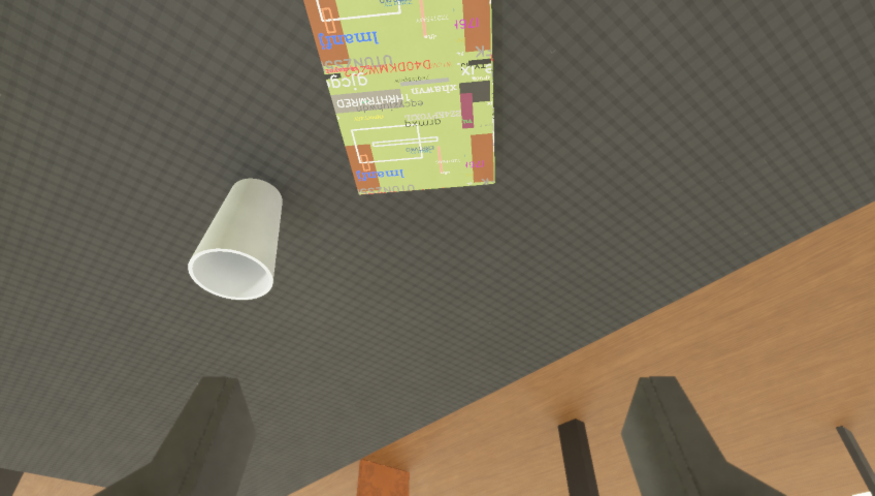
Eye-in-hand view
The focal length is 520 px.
Operator: How far left/right must the TCP travel to sit in line with the cup at pixel (242, 235)? [inches] Round it. Spell it out.
Robot: six inches left
Operator: What's the distance from the claw tips to the book at pixel (410, 89)? [inches] Round it. Spell it out.
Robot: twelve inches
Operator: Does reaching the spot at pixel (207, 133) mean moving the hand left or right?
Robot: left
